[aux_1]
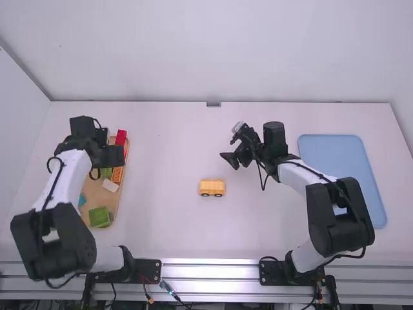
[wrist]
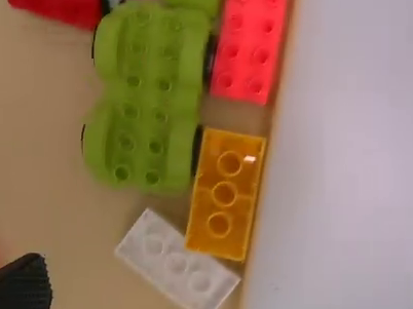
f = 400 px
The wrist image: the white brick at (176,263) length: 65mm
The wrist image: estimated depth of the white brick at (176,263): 218mm
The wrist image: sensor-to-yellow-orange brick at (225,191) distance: 204mm
